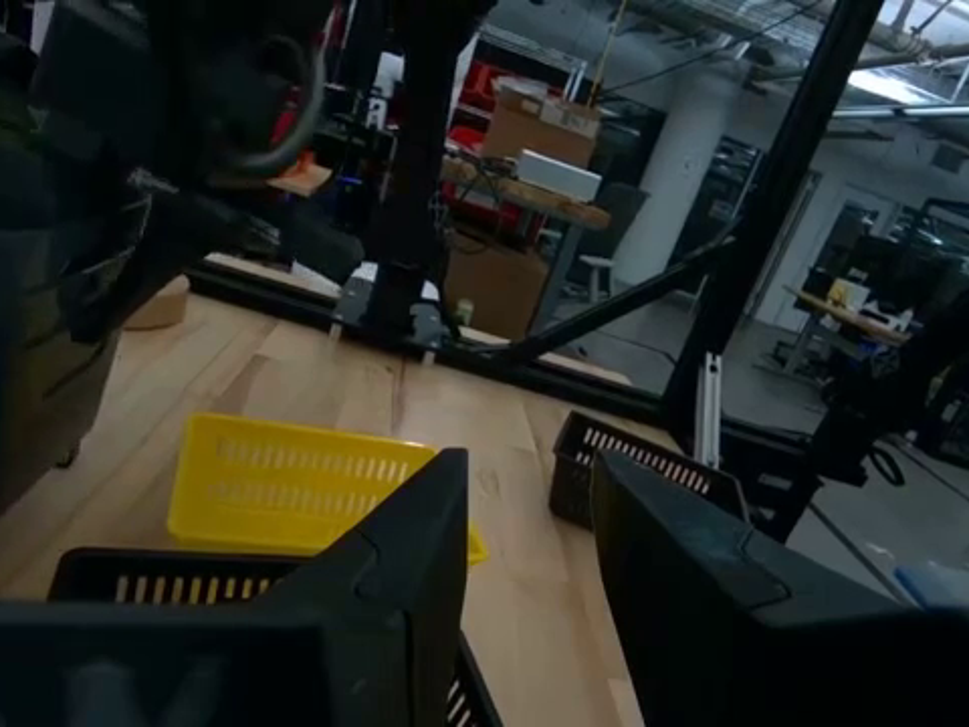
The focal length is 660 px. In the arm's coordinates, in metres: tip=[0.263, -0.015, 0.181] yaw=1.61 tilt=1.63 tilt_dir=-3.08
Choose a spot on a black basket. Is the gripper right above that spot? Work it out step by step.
Black basket: pixel (103, 574)
Going straight down, the gripper lands: below the image
Gap right in the image ≈ -0.118 m
Gap up in the image ≈ 0.124 m
Image right, in the arm's axes = (cos(yaw), sin(yaw)) = (cos(1.61), sin(1.61)) = (-0.039, 0.999)
Image up, in the arm's axes = (-sin(yaw), cos(yaw)) = (-0.999, -0.039)
Move = gap right × image right + gap up × image up = -0.118 × (-0.039, 0.999) + 0.124 × (-0.999, -0.039) = (-0.119, -0.123) m
Target = tip + move = (0.263, -0.015) + (-0.119, -0.123) = (0.144, -0.138) m
Distance to move = √((-0.119)² + (-0.123)²) = 0.171 m
Lined up (within 0.02 m)? 0.171 ≥ 0.02, so no
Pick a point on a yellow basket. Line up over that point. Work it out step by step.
Yellow basket: pixel (279, 483)
Going straight down, the gripper lands: below the image
Gap right in the image ≈ -0.084 m
Gap up in the image ≈ 0.260 m
Image right, in the arm's axes = (cos(yaw), sin(yaw)) = (cos(1.61), sin(1.61)) = (-0.039, 0.999)
Image up, in the arm's axes = (-sin(yaw), cos(yaw)) = (-0.999, -0.039)
Move = gap right × image right + gap up × image up = -0.084 × (-0.039, 0.999) + 0.260 × (-0.999, -0.039) = (-0.256, -0.094) m
Target = tip + move = (0.263, -0.015) + (-0.256, -0.094) = (0.007, -0.109) m
Distance to move = √((-0.256)² + (-0.094)²) = 0.273 m
Lined up before the move (within 0.02 m)? 0.273 ≥ 0.02, so no
